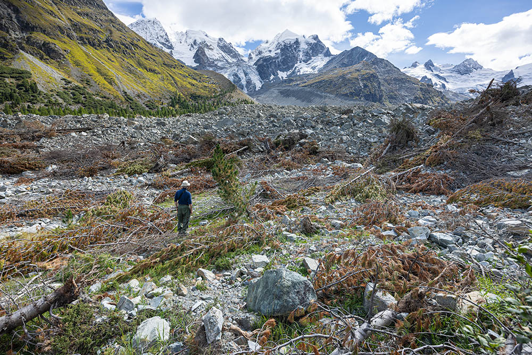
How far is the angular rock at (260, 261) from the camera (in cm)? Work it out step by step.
Edge pixels: (252, 261), (269, 261)
Actual size ≈ 29.0 cm
Size in pixels = 269 - 252 = 17 px
Focal length ≈ 220 px
Depth = focal length × actual size / size in pixels = 220 × 29.0 / 17 = 375.3 cm
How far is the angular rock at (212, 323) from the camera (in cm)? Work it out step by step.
Edge pixels: (211, 308), (217, 341)
Actual size ≈ 35.1 cm
Size in pixels = √((217 - 211)² + (341 - 308)²) = 34 px
Depth = focal length × actual size / size in pixels = 220 × 35.1 / 34 = 227.1 cm
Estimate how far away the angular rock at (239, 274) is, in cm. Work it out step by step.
Edge pixels: (230, 277), (247, 271)
Actual size ≈ 29.3 cm
Size in pixels = √((247 - 230)² + (277 - 271)²) = 18 px
Depth = focal length × actual size / size in pixels = 220 × 29.3 / 18 = 358.1 cm
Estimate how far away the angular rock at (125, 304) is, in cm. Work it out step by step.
Edge pixels: (118, 300), (133, 309)
Actual size ≈ 22.1 cm
Size in pixels = √((133 - 118)² + (309 - 300)²) = 17 px
Depth = focal length × actual size / size in pixels = 220 × 22.1 / 17 = 286.0 cm
